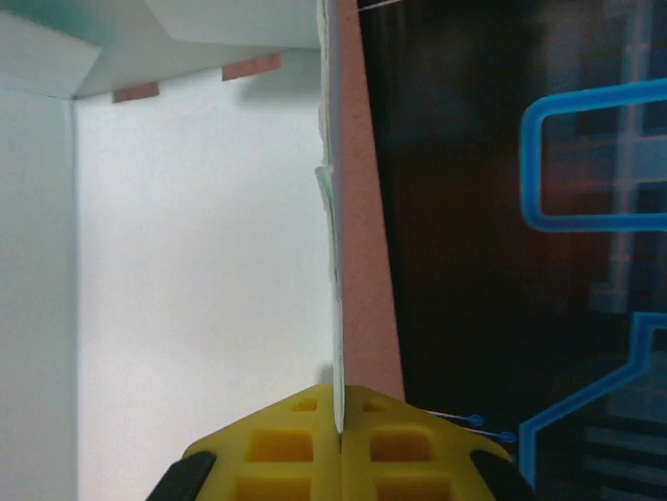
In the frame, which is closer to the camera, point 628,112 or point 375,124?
point 628,112

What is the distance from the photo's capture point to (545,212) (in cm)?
41.3

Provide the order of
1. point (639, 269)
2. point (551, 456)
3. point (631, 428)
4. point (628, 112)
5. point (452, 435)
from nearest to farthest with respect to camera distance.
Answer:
1. point (452, 435)
2. point (628, 112)
3. point (639, 269)
4. point (631, 428)
5. point (551, 456)

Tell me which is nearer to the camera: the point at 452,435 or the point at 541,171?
the point at 452,435

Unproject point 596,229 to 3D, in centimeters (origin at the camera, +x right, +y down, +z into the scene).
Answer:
(25.8, -2.5, 39.9)

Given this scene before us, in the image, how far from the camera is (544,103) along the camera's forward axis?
15.01 inches

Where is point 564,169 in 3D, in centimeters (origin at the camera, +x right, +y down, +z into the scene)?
(22.3, -8.3, 39.3)

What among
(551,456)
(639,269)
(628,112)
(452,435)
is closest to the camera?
(452,435)

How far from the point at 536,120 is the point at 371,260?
0.210 m

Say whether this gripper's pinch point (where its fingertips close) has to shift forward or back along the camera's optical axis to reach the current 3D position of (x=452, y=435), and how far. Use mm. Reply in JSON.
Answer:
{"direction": "back", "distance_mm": 23}

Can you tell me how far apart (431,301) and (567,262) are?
0.155 meters

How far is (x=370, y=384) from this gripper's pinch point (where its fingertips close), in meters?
0.359

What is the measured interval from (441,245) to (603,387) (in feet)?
0.781

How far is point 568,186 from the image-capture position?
15.60 inches

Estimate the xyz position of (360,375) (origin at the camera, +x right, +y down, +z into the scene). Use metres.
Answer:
(0.025, 0.121, 0.409)

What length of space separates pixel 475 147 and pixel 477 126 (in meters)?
0.021

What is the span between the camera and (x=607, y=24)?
34.2 cm

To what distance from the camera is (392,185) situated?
18.63 inches

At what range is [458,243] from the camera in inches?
18.29

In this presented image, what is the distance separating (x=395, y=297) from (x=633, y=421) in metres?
0.295

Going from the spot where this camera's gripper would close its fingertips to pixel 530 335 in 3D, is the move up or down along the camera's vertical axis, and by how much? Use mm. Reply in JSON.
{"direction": "down", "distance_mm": 58}

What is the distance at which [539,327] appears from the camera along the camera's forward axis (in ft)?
1.501

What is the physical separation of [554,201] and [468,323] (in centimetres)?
17.1

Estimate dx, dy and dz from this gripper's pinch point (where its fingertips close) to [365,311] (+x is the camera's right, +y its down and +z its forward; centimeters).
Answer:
(2.9, 2.3, 32.2)

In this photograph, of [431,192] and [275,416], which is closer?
[275,416]

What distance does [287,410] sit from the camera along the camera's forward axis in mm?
78

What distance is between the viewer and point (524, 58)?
0.375 meters
